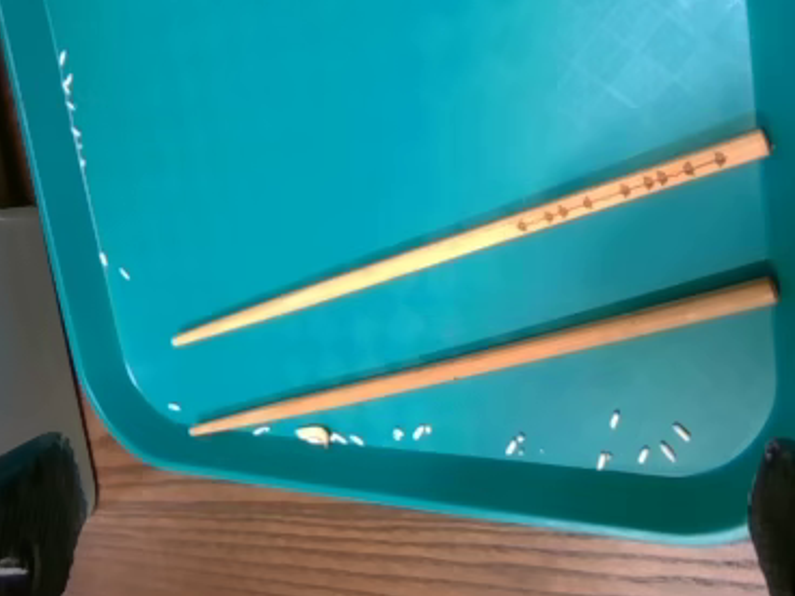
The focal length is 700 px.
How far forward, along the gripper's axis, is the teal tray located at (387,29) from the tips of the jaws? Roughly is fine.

163 millimetres.

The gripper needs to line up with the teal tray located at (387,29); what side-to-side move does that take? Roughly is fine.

Left: 9 millimetres.

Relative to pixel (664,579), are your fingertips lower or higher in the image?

Higher.

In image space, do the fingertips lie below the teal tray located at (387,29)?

Yes.

